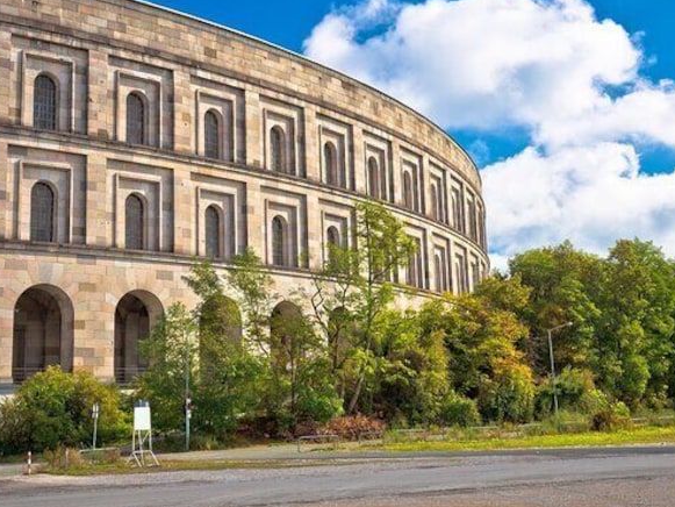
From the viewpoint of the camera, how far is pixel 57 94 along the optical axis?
42.2 m

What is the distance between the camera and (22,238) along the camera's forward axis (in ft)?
130

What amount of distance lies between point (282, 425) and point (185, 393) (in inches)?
191

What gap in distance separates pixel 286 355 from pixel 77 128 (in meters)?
14.2

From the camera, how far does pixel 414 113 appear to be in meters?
63.3

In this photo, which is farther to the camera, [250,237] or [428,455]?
[250,237]

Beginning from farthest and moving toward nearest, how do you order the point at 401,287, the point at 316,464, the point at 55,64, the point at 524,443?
the point at 401,287
the point at 55,64
the point at 524,443
the point at 316,464

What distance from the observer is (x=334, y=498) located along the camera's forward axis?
58.5 feet

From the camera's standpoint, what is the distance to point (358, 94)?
56.7m

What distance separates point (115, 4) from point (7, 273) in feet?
46.6

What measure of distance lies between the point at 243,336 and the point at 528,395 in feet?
59.4

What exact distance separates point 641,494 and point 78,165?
103ft

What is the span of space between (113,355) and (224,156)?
40.8 feet

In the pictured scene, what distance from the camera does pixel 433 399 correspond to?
46.3m

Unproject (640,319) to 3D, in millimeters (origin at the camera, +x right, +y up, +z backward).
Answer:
(20833, -4501, -63713)

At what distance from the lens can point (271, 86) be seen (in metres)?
50.4

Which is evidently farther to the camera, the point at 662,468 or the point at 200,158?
the point at 200,158

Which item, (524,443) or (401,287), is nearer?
(524,443)

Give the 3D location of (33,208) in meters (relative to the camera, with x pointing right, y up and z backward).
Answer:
(-13.57, 2.00, -40.96)

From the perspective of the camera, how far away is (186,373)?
37739 millimetres

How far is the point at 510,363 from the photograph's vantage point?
51267 millimetres

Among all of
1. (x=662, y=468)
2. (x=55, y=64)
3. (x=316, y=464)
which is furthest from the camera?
(x=55, y=64)

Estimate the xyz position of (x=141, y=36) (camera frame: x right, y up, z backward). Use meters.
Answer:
(-9.61, 10.61, -44.81)
